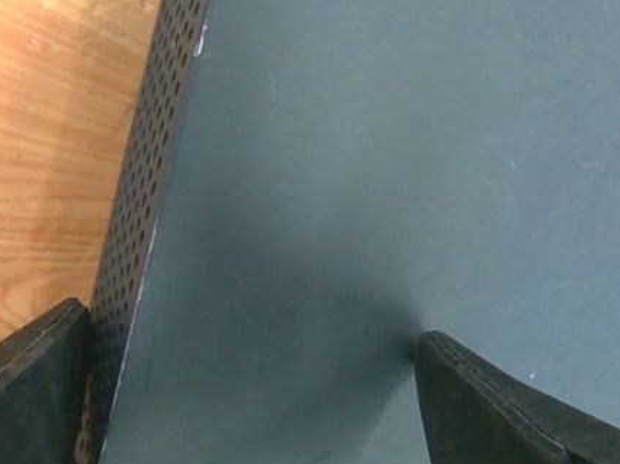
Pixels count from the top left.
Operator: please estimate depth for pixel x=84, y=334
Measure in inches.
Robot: 5.2
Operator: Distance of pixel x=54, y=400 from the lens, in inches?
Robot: 4.1
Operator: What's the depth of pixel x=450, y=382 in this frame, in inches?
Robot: 4.8
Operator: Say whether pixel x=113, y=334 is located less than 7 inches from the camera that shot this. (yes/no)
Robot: yes
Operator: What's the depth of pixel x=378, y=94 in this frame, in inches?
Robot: 5.4
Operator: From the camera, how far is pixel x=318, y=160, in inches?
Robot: 5.2
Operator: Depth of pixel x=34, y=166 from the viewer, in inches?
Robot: 5.7
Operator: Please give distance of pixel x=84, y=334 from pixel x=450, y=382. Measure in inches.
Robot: 3.0
